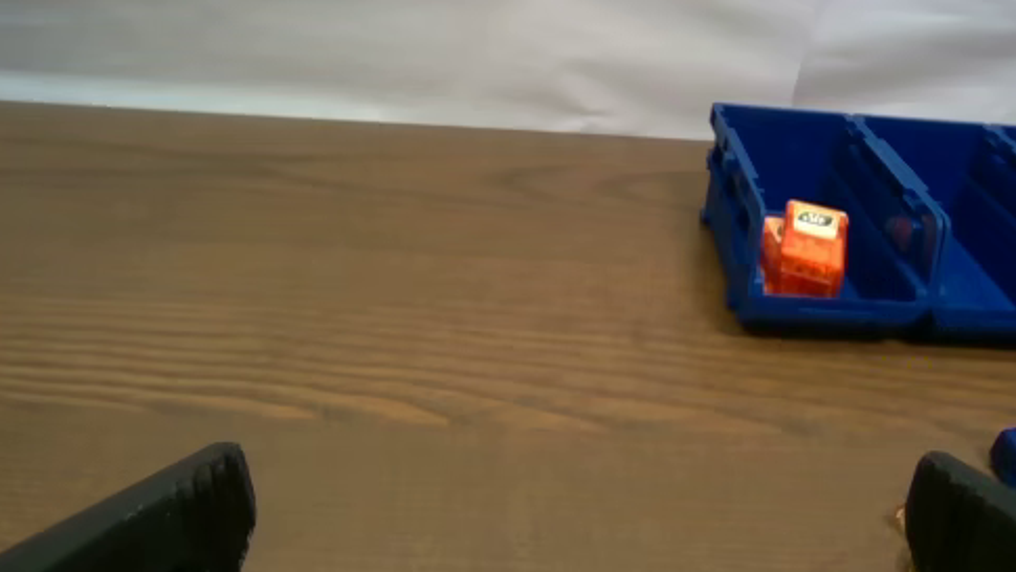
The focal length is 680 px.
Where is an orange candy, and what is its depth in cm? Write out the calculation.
Location: (811, 250)
Opposite edges: (761, 245), (844, 252)
Size in the image = √((844 - 761)² + (252 - 245)²) = 83 px
Actual size ≈ 4.7 cm
Depth = focal length · actual size / size in the image = 680 · 4.7 / 83 = 38.5 cm
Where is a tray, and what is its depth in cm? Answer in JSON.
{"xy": [916, 317], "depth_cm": 37.7}
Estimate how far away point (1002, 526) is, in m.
0.07
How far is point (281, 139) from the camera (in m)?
0.58
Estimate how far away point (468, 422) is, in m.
0.33
